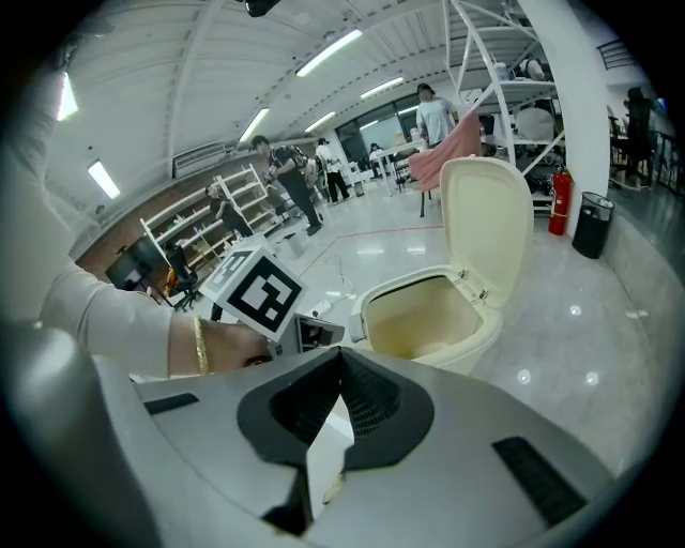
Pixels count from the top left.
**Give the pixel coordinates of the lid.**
(488, 213)

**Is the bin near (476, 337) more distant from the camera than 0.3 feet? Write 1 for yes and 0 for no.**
1

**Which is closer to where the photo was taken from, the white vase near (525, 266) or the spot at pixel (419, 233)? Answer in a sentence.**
The camera can't see the white vase from here.

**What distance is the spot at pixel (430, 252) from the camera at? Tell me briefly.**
Roughly 3.3 feet from the viewpoint.

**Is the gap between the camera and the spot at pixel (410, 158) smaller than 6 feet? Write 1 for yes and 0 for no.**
1

